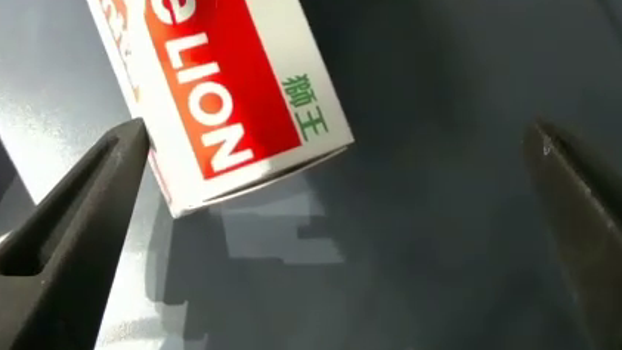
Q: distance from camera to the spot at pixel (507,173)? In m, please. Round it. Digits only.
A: 0.19
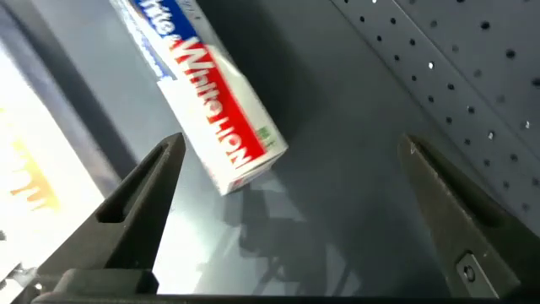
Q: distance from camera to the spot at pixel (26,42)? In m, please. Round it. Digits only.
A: 0.23
